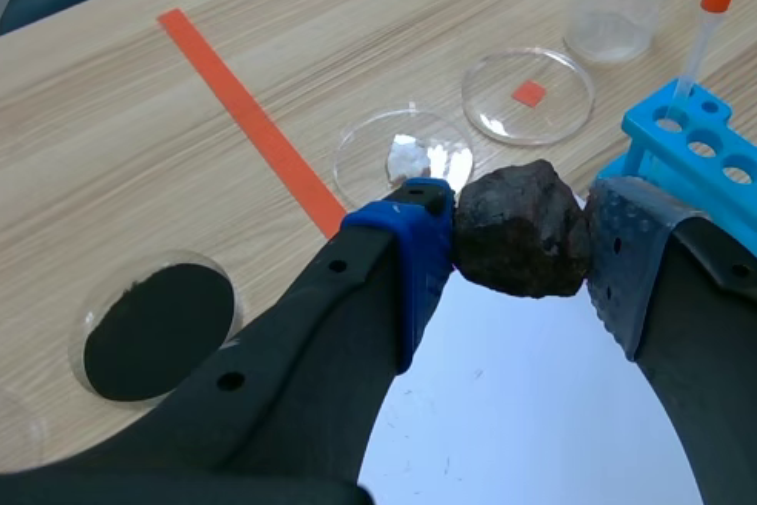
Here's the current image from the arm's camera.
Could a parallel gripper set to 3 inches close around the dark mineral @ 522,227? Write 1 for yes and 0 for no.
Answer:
1
